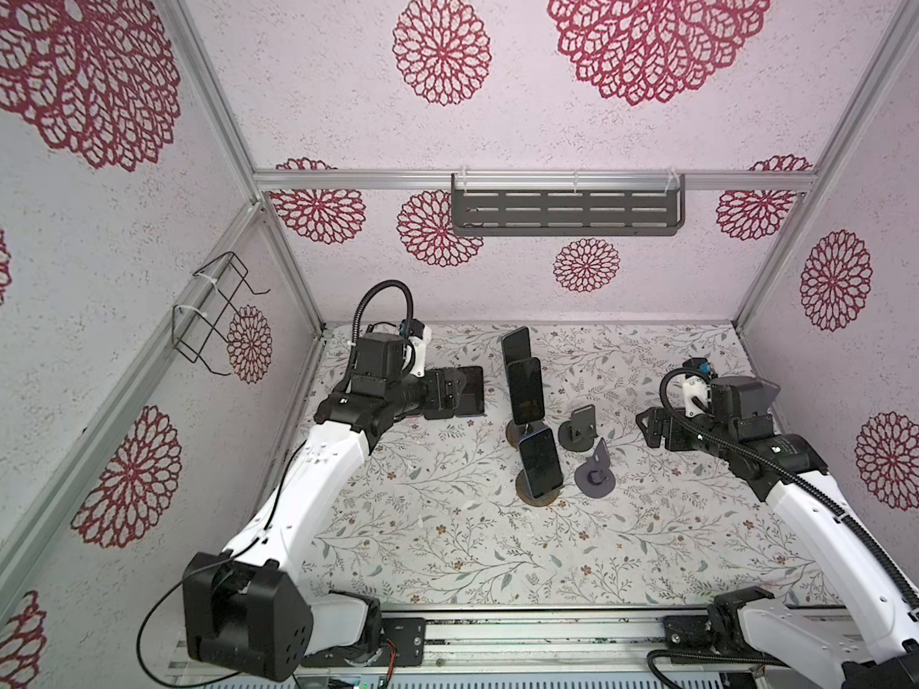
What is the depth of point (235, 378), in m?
0.93
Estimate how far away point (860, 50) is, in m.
0.79
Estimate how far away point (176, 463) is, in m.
0.76
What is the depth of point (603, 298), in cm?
124.0
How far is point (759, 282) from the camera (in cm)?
116.2
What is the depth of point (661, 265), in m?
1.15
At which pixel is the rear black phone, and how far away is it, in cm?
(517, 345), 100.5 cm
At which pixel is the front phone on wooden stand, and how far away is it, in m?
(539, 455), 0.826 m
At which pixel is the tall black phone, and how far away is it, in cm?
(527, 392), 95.0 cm
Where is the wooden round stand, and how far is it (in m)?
(549, 496), 0.914 m
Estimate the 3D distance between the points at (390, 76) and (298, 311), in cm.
64.0
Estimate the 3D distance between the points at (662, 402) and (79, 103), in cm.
86.9
